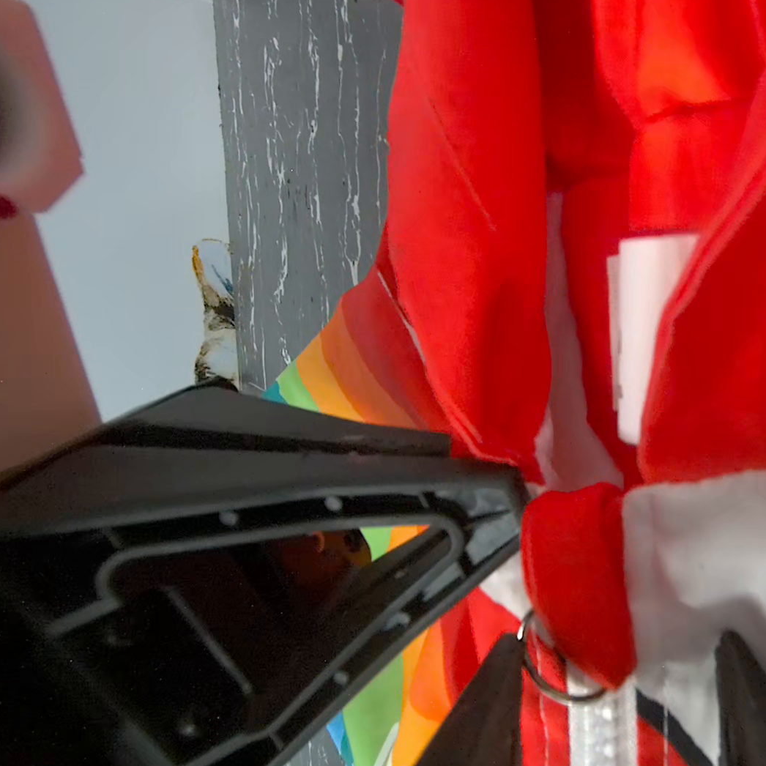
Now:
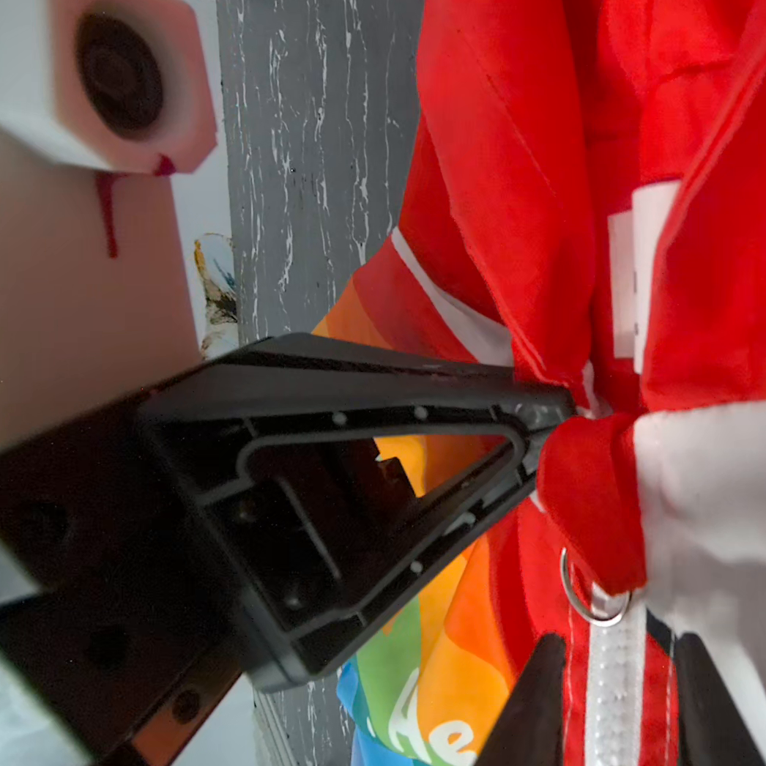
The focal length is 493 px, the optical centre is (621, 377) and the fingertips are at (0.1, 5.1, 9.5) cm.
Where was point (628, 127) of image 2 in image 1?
[617, 164]
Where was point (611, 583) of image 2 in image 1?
[593, 668]
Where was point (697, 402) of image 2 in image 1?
[704, 470]
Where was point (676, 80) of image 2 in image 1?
[666, 120]
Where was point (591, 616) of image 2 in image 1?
[568, 699]
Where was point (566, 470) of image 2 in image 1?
[544, 543]
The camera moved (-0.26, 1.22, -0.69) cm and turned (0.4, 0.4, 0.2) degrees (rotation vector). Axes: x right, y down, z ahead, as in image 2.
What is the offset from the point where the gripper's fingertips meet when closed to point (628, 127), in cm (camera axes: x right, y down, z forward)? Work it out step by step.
Match in image 1: (617, 164)
Lens distortion: small
Corrected for the turn = (617, 164) rotated by (-0.4, -0.4, -0.2) degrees = (613, 168)
Parallax in y = 168 - 127 = 41 px
Pixels from centre = 168 - 377 = -209 px
Depth = (focal length · move down - pixels from centre · move ahead) / parallax = (493 · 1.22 - (-209) · (-0.69)) / 41 = (601.46 - 144.21) / 41 = 457.25 / 41 = 11.2 cm
Right of the camera ≈ 0.2 cm
Down from the camera ≈ -5.3 cm
From the fingertips = (right, down, depth) - fingertips = (0.2, -5.3, 11.2) - (0.1, 5.1, 9.5) = (0.1, -10.4, 1.7) cm
Between the fingers? no
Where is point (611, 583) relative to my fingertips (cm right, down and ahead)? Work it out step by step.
Match in image 1: (593, 668)
Lens distortion: small
Corrected for the turn = (593, 668) rotated by (-0.4, -0.4, -0.2) degrees = (590, 673)
Parallax in y = 673 - 583 = 90 px
Pixels from centre = 673 - 377 = 296 px
Depth = (focal length · move down - pixels from centre · move ahead) / parallax = (493 · 1.22 - 296 · (-0.69)) / 90 = (601.46 - (-204.24)) / 90 = 805.7 / 90 = 9.0 cm
Right of the camera ≈ -0.2 cm
Down from the camera ≈ 3.5 cm
From the fingertips = (right, down, depth) - fingertips = (-0.2, 3.5, 9.0) - (0.1, 5.1, 9.5) = (-0.3, -1.6, -0.5) cm
Between the fingers? maybe
